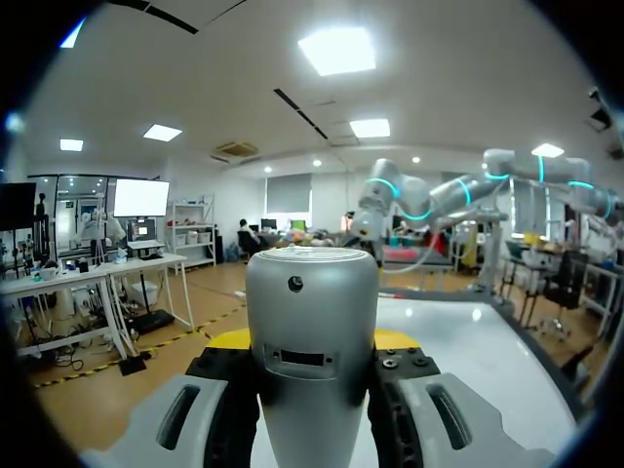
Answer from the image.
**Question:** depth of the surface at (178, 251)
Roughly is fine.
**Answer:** 3.9 metres

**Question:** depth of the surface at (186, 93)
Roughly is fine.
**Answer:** 1.6 metres

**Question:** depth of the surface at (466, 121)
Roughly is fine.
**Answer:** 2.1 metres

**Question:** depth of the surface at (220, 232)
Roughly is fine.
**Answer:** 4.9 metres

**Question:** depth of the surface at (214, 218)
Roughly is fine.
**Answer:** 4.6 metres

